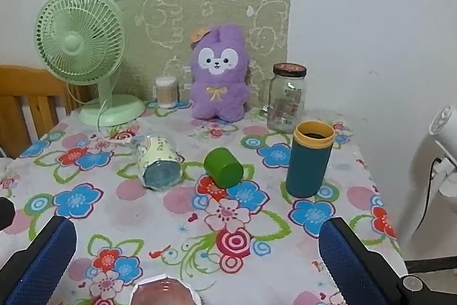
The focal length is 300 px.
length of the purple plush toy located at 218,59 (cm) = 22.0
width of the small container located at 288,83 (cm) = 8.1
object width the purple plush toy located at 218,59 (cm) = 12.2
